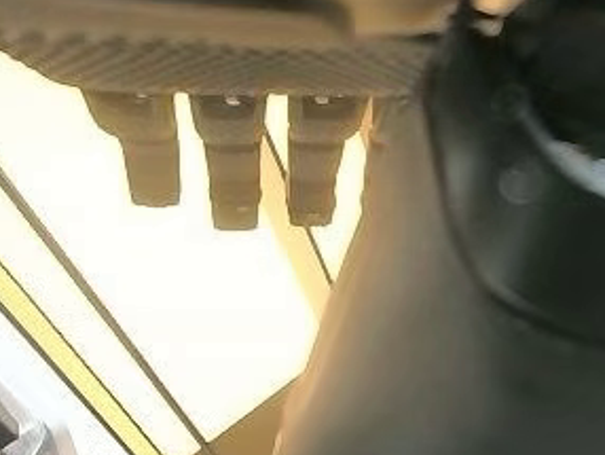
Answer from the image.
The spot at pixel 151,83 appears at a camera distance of 8.2 centimetres.
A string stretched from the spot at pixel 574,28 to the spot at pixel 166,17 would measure 3.7 centimetres.
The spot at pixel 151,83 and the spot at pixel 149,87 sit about 0.1 centimetres from each other.
